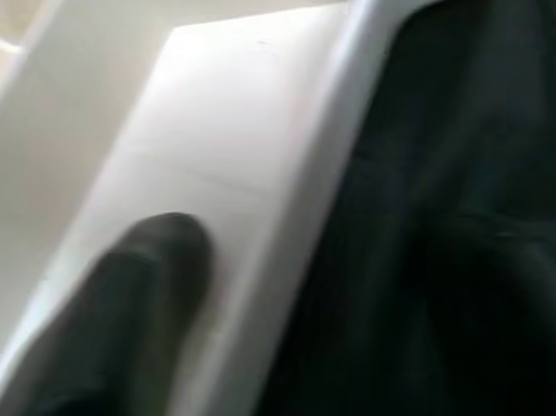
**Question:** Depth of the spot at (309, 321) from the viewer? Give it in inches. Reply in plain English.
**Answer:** 3.7 inches.

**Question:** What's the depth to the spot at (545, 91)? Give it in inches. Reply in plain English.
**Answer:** I'd say 4.4 inches.

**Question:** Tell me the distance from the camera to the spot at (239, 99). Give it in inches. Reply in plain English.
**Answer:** About 5.1 inches from the camera.

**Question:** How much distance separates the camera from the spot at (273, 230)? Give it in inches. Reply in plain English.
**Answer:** 2.9 inches, roughly.

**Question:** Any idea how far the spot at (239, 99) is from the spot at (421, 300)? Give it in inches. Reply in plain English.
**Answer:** Roughly 2.6 inches.

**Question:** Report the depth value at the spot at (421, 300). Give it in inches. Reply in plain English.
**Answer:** 3.7 inches.

